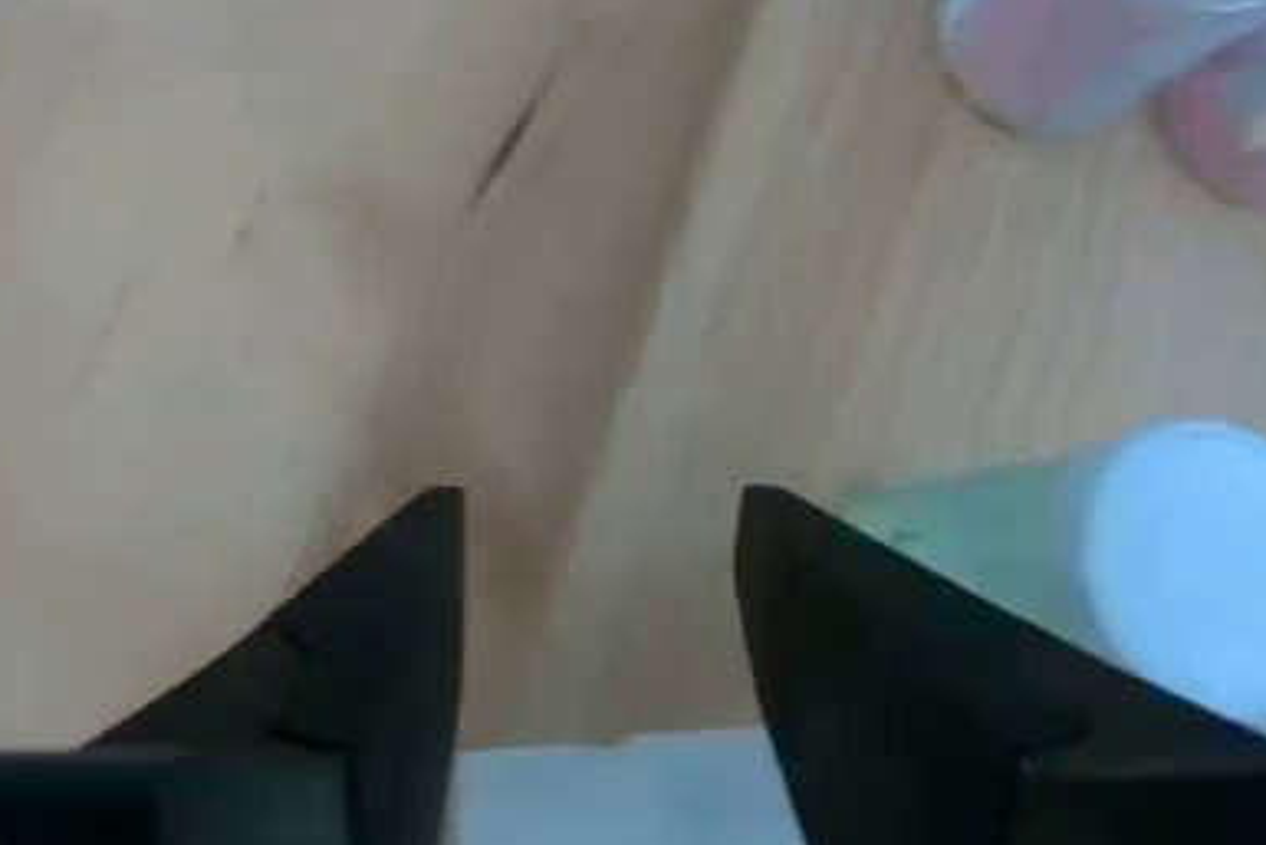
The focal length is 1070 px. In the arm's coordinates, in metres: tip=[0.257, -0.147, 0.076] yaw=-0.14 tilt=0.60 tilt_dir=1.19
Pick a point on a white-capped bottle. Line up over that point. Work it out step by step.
White-capped bottle: pixel (1218, 563)
Going straight down, the gripper lands at: (478, 573)
Error right in the image ≈ 0.054 m
Error up in the image ≈ -0.003 m
Image right, in the arm's axes = (cos(yaw), sin(yaw)) = (cos(-0.14), sin(-0.14)) = (0.990, -0.140)
Image up, in the arm's axes = (-sin(yaw), cos(yaw)) = (0.140, 0.990)
Move = error right × image right + error up × image up = 0.054 × (0.990, -0.140) + (-0.003) × (0.140, 0.990) = (0.053, -0.011) m
Goal = tip + move = (0.257, -0.147) + (0.053, -0.011) = (0.310, -0.158) m
Distance to move = √(0.053² + (-0.011)²) = 0.054 m
Lined up already (within 0.02 m)? 0.054 ≥ 0.02, so no
